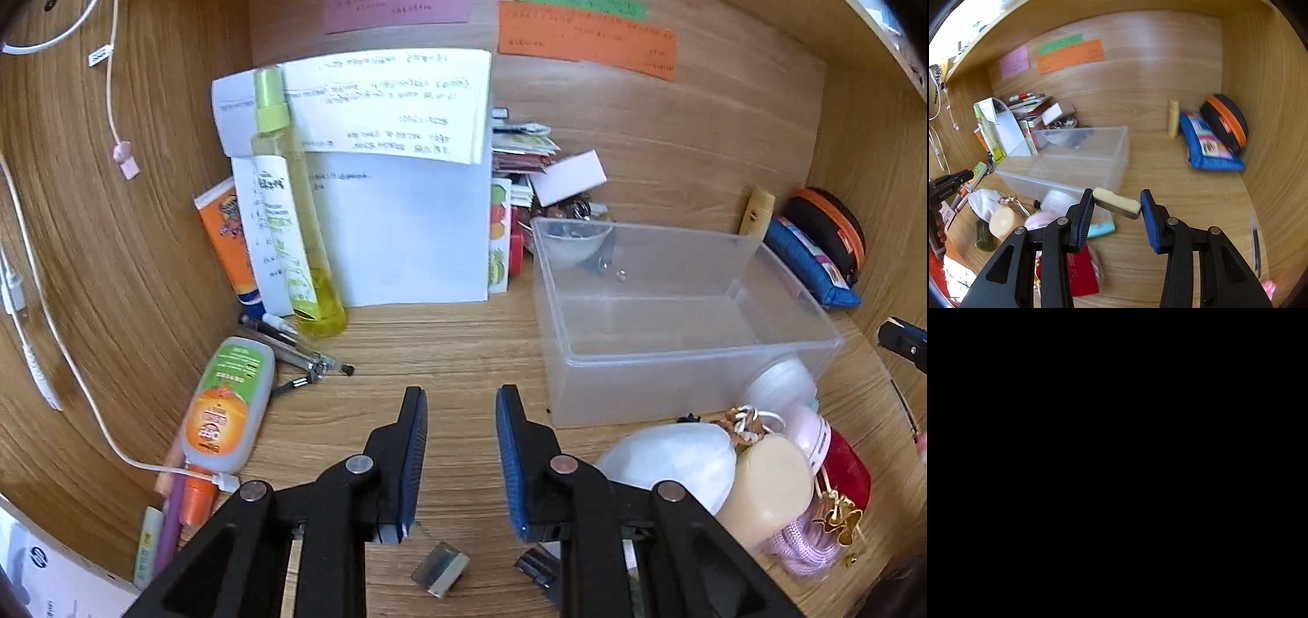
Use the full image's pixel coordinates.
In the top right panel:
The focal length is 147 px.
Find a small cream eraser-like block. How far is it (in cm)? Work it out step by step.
Pixel: (1116, 206)
Edges: (1093, 195), (1141, 212)
Apparent span = sqrt((1141 - 1093)**2 + (212 - 195)**2) = 51 px
Actual span ~ 3.9 cm
Depth = focal length * actual span / apparent span = 147 * 3.9 / 51 = 11.2 cm
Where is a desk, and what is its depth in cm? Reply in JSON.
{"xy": [1165, 171], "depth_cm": 28.5}
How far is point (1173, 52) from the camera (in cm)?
27.2
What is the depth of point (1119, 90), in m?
0.36
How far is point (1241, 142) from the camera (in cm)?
20.1
